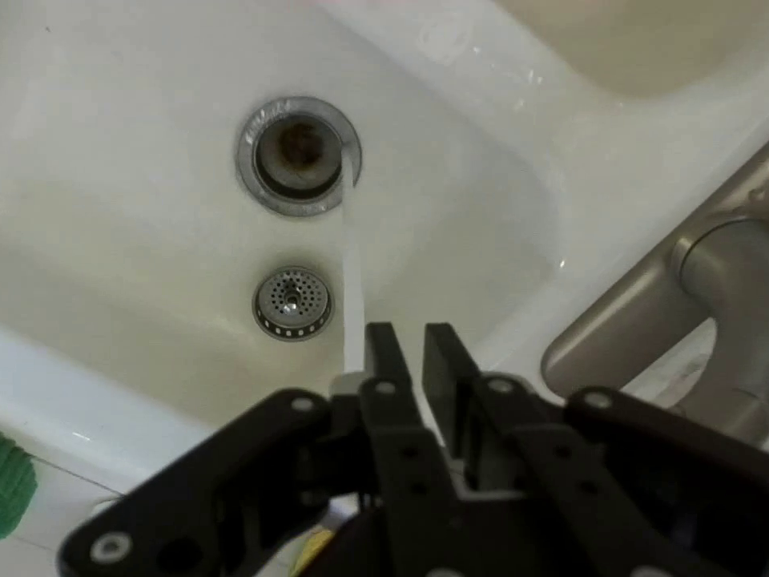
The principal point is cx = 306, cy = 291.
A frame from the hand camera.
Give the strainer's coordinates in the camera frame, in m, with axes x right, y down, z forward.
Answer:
[-0.014, 0.006, 0.609]
